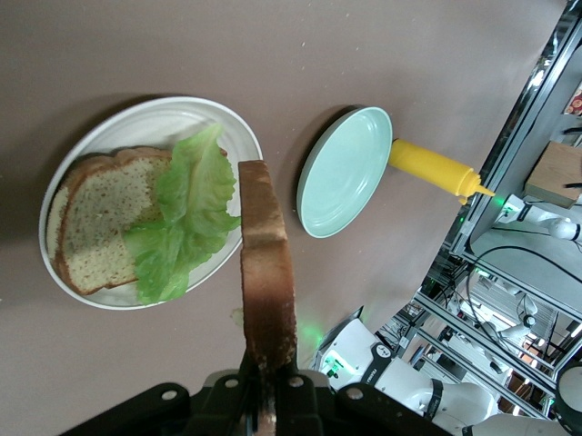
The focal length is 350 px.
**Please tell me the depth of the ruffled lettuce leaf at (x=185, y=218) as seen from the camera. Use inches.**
Roughly 11.3 in from the viewpoint.

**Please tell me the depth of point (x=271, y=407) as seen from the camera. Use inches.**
Roughly 5.0 in from the viewpoint.

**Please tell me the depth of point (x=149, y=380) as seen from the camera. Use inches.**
Roughly 17.1 in from the viewpoint.

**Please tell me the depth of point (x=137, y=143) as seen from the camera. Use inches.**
Roughly 10.5 in from the viewpoint.

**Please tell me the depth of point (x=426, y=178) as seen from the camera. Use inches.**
Roughly 22.3 in from the viewpoint.

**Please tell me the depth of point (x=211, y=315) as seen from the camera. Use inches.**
Roughly 18.2 in from the viewpoint.

